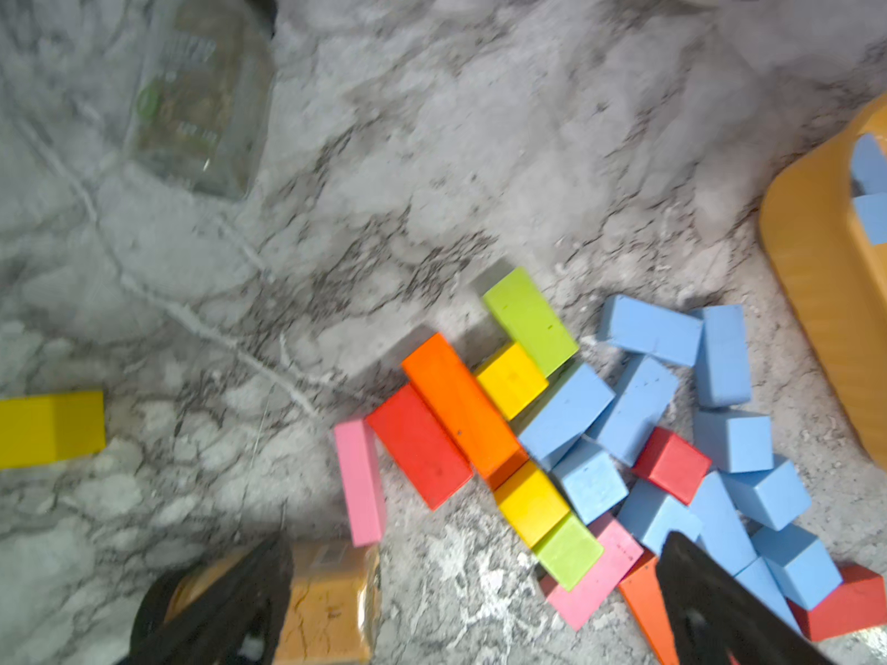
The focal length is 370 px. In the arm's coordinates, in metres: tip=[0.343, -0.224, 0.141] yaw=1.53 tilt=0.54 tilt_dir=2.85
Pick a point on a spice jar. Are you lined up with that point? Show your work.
Spice jar: at (199, 114)
Where the gripper would land: (439, 453)
Gap right in the picture ~ -0.113 m
Gap up in the picture ~ 0.154 m
Picture right, in the arm's axes = (cos(yaw), sin(yaw)) = (cos(1.53), sin(1.53)) = (0.041, 0.999)
Picture up, in the arm's axes = (-sin(yaw), cos(yaw)) = (-0.999, 0.041)
Move = gap right * picture right + gap up * picture up = -0.113 * (0.041, 0.999) + 0.154 * (-0.999, 0.041) = (-0.158, -0.107) m
Target = tip + move = (0.343, -0.224) + (-0.158, -0.107) = (0.185, -0.331) m
Distance to move = sqrt((-0.158)**2 + (-0.107)**2) = 0.191 m
Lined up (within 0.02 m)? 0.191 >= 0.02, so no
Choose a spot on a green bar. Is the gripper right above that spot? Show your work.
Green bar: at (514, 301)
Where the gripper would land: (439, 453)
Gap right in the picture ~ 0.044 m
Gap up in the picture ~ 0.077 m
Picture right, in the arm's axes = (cos(yaw), sin(yaw)) = (cos(1.53), sin(1.53)) = (0.041, 0.999)
Picture up, in the arm's axes = (-sin(yaw), cos(yaw)) = (-0.999, 0.041)
Move = gap right * picture right + gap up * picture up = 0.044 * (0.041, 0.999) + 0.077 * (-0.999, 0.041) = (-0.075, 0.047) m
Target = tip + move = (0.343, -0.224) + (-0.075, 0.047) = (0.268, -0.177) m
Distance to move = sqrt((-0.075)**2 + 0.047**2) = 0.089 m
Lined up (within 0.02 m)? 0.089 >= 0.02, so no
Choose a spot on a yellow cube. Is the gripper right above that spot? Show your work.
Yellow cube: at (44, 428)
Where the gripper would land: (439, 453)
Gap right in the picture ~ -0.183 m
Gap up in the picture ~ 0.018 m
Picture right, in the arm's axes = (cos(yaw), sin(yaw)) = (cos(1.53), sin(1.53)) = (0.041, 0.999)
Picture up, in the arm's axes = (-sin(yaw), cos(yaw)) = (-0.999, 0.041)
Move = gap right * picture right + gap up * picture up = -0.183 * (0.041, 0.999) + 0.018 * (-0.999, 0.041) = (-0.025, -0.182) m
Target = tip + move = (0.343, -0.224) + (-0.025, -0.182) = (0.318, -0.406) m
Distance to move = sqrt((-0.025)**2 + (-0.182)**2) = 0.184 m
Lined up (within 0.02 m)? 0.184 >= 0.02, so no
